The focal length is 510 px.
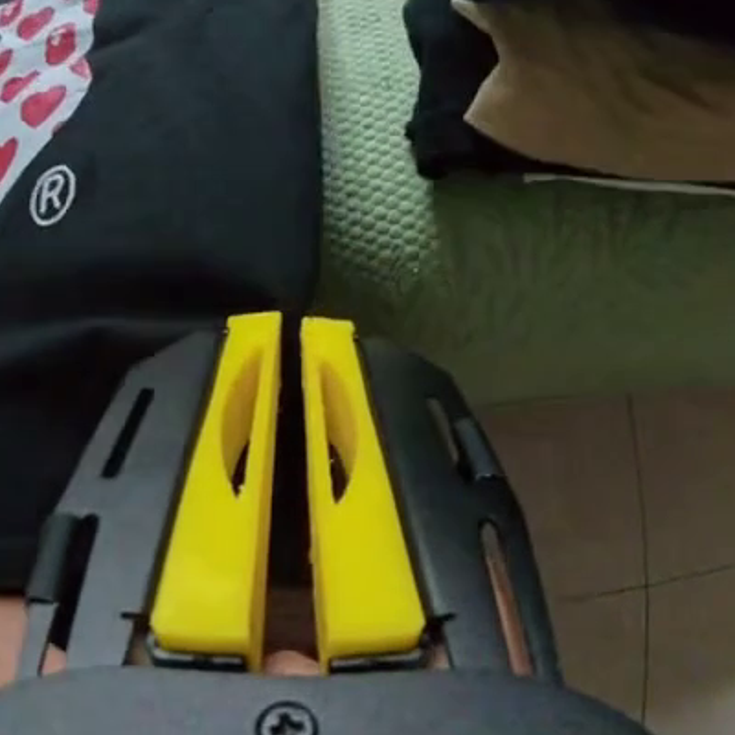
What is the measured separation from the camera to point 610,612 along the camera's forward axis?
641mm

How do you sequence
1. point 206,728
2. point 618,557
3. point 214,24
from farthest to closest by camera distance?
point 618,557 > point 214,24 > point 206,728

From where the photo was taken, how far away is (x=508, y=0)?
16.6 centimetres

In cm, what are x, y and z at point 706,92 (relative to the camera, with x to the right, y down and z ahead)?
(14.9, -11.3, 17.5)

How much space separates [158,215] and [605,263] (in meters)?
0.244

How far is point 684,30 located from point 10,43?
0.483 meters

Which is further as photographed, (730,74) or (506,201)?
(506,201)

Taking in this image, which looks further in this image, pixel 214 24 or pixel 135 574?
pixel 214 24

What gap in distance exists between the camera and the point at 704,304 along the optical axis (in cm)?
25.7

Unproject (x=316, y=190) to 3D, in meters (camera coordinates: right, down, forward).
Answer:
(-0.025, -0.092, 0.257)

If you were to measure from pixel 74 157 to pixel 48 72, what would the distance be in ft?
0.345

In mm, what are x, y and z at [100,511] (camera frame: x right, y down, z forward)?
(-40, 22, 69)

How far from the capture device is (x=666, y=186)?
227 mm

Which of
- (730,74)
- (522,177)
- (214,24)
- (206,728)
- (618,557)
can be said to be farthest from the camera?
(618,557)

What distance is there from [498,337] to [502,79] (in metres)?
0.133

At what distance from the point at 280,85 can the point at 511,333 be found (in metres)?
0.193

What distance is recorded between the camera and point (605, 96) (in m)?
0.179

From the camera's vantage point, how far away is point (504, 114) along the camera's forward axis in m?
0.190

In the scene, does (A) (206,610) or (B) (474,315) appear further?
(B) (474,315)

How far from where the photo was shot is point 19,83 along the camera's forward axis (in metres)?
0.304

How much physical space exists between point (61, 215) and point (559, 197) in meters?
0.291

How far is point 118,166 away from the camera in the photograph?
0.274 m

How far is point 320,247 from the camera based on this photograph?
26.0 centimetres
